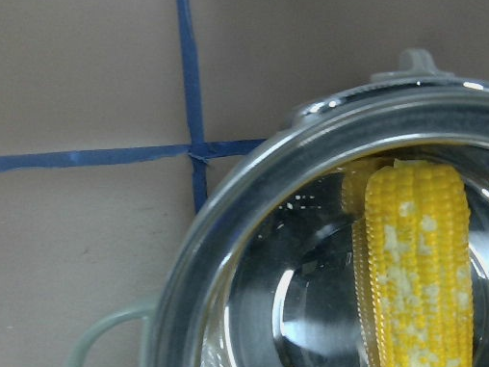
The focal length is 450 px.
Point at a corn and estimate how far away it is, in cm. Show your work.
Position in the image: (417, 213)
Endpoints: (374, 310), (472, 307)
Apparent size = sqrt((472 - 374)^2 + (310 - 307)^2) = 98 px
Actual size ≈ 4.9 cm
Depth = focal length * actual size / apparent size = 450 * 4.9 / 98 = 22.5 cm
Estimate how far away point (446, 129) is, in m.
0.186
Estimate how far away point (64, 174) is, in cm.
30.5
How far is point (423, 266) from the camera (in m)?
0.220
